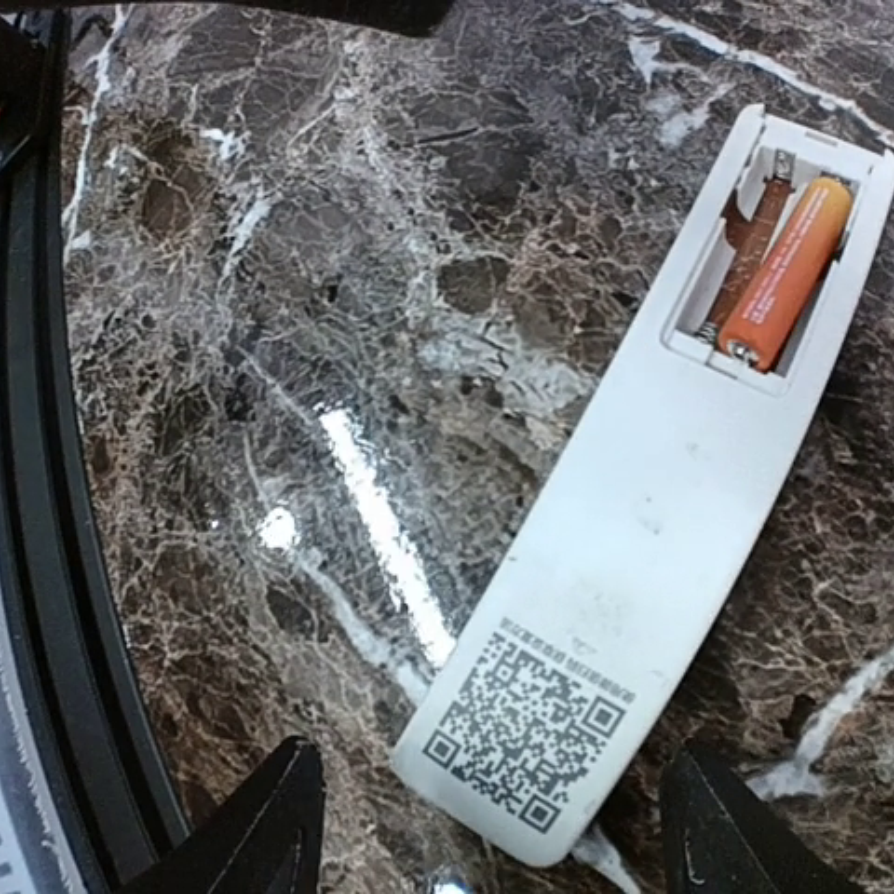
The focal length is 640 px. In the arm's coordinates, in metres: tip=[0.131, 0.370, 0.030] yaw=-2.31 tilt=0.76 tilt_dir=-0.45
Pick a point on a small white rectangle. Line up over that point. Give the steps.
Small white rectangle: pixel (604, 600)
Going straight down, the gripper lands at: (497, 770)
Offset right in the picture ≈ 0.018 m
Offset up in the picture ≈ 0.028 m
Picture right, in the arm's axes = (cos(yaw), sin(yaw)) = (cos(-2.31), sin(-2.31)) = (-0.674, -0.739)
Picture up, in the arm's axes = (-sin(yaw), cos(yaw)) = (0.739, -0.674)
Move = offset right * picture right + offset up * picture up = 0.018 * (-0.674, -0.739) + 0.028 * (0.739, -0.674) = (0.009, -0.032) m
Target = tip + move = (0.131, 0.370) + (0.009, -0.032) = (0.140, 0.338) m
Distance to move = sqrt(0.009^2 + (-0.032)^2) = 0.033 m
Lined up already (within 0.02 m)? 0.033 >= 0.02, so no
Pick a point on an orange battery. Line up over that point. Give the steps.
Orange battery: pixel (757, 330)
Going straight down, the gripper lands at: (497, 770)
Offset right in the picture ≈ 0.046 m
Offset up in the picture ≈ 0.070 m
Picture right, in the arm's axes = (cos(yaw), sin(yaw)) = (cos(-2.31), sin(-2.31)) = (-0.674, -0.739)
Picture up, in the arm's axes = (-sin(yaw), cos(yaw)) = (0.739, -0.674)
Move = offset right * picture right + offset up * picture up = 0.046 * (-0.674, -0.739) + 0.070 * (0.739, -0.674) = (0.021, -0.081) m
Target = tip + move = (0.131, 0.370) + (0.021, -0.081) = (0.152, 0.289) m
Distance to move = sqrt(0.021^2 + (-0.081)^2) = 0.084 m
Lined up already (within 0.02 m)? 0.084 >= 0.02, so no
